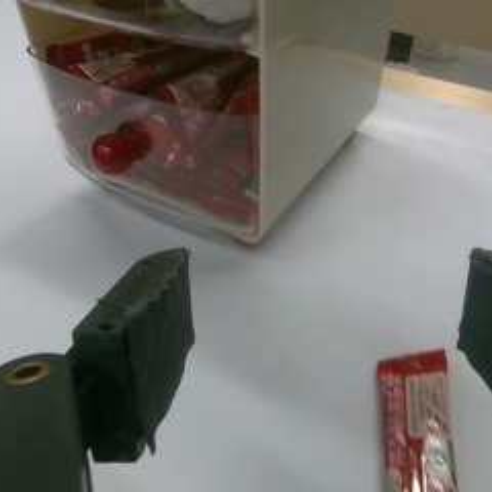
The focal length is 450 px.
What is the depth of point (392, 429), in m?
0.156
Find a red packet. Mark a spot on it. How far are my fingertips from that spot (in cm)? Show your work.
Where the fingertips would meet: pixel (321, 271), depth ≈ 11.2 cm
Red packet: pixel (413, 374), depth ≈ 16.9 cm
Forward = object depth − fingertip depth = 16.9 − 11.2 = 5.7 cm
Right of the fingertips ≈ 3.9 cm
Down from the fingertips ≈ 4.2 cm
Distance = √(forward² + right² + down²) = √(5.7² + 3.9² + 4.2²) = 8.1 cm
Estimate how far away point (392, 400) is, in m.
0.164
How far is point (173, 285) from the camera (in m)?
0.086
